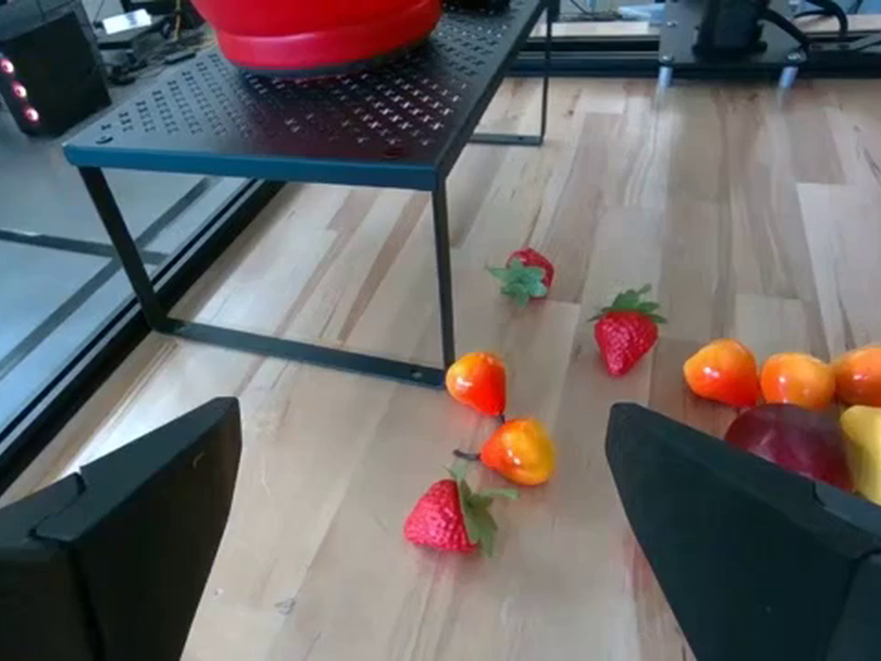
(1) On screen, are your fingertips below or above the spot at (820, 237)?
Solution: below
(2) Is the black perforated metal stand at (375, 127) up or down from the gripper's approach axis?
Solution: up
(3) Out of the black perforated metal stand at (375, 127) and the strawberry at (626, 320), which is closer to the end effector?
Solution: black perforated metal stand
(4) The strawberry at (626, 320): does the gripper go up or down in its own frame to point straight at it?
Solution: down
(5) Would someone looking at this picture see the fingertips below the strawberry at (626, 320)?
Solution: yes
